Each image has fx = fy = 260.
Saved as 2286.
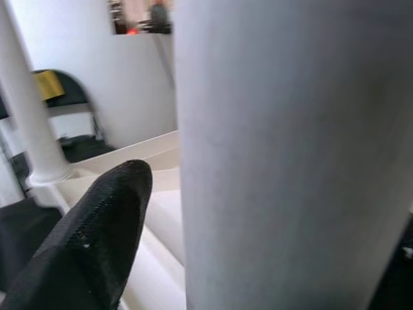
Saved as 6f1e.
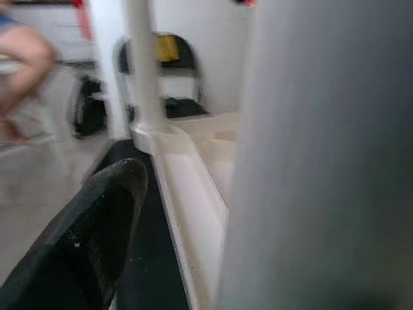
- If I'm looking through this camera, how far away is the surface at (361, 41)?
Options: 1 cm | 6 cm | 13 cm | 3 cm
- 6 cm
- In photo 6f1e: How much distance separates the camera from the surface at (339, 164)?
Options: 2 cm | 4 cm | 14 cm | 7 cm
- 7 cm
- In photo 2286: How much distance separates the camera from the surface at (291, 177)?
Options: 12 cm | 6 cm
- 6 cm
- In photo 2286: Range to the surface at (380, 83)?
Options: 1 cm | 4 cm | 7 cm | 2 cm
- 7 cm
